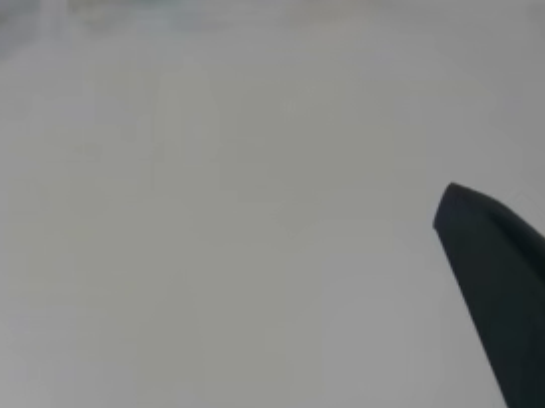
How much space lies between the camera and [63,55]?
0.443 m

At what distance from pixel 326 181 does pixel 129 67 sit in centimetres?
16.7

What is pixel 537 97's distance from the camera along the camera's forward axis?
0.433m

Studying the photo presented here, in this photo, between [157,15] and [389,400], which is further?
[157,15]

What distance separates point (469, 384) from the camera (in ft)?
0.881

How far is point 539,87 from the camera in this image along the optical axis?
0.441 metres

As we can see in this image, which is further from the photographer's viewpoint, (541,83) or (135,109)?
(541,83)

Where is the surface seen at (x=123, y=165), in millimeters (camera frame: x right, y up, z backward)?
(-83, 21, -355)

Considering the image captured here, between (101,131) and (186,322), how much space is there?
153 mm

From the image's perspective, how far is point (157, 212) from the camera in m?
0.329

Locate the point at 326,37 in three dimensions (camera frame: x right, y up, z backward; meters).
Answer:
(0.035, 0.117, -0.479)

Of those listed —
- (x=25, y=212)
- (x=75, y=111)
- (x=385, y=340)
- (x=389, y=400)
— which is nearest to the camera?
(x=389, y=400)

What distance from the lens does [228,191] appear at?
34.5 centimetres

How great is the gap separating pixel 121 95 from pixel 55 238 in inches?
5.24

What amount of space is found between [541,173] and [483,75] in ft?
0.324

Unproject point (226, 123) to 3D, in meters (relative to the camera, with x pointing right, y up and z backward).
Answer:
(-0.029, 0.048, -0.392)

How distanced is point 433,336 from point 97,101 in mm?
243

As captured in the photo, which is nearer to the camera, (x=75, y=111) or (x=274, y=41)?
(x=75, y=111)

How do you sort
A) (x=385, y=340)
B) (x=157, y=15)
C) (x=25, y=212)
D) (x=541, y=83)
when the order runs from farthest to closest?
(x=157, y=15) → (x=541, y=83) → (x=25, y=212) → (x=385, y=340)

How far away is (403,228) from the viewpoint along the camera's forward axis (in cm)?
33.5

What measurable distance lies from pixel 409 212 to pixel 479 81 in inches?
5.57

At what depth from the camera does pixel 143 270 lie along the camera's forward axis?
0.297 meters

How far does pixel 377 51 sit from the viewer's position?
1.531ft
